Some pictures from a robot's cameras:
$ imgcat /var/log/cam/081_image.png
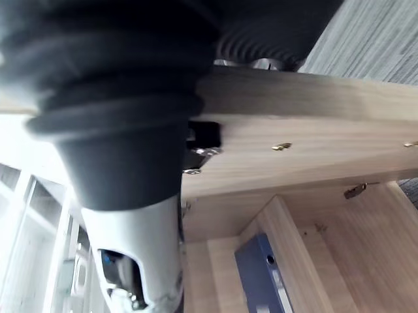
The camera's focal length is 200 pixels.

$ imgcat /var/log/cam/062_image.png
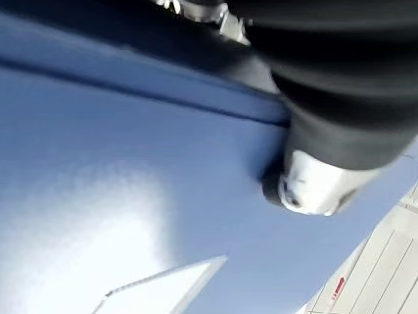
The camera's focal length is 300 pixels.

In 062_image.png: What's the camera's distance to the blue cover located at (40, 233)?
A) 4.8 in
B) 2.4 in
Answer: B)
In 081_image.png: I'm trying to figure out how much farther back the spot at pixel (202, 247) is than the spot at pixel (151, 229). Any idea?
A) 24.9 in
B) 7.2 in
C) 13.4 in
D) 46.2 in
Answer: A)
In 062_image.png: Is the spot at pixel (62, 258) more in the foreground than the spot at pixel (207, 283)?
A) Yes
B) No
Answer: A)
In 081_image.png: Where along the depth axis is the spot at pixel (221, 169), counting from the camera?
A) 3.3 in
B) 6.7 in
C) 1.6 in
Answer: B)
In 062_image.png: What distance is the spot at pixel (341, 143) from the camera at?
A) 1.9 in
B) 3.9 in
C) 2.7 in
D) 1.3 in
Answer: C)
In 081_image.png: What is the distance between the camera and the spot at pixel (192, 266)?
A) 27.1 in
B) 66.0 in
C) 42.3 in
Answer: A)
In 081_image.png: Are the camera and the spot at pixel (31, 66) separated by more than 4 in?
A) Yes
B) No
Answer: B)
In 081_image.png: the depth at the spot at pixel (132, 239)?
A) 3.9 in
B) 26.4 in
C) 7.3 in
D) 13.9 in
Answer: A)
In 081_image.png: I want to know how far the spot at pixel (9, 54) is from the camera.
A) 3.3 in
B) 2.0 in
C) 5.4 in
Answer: B)
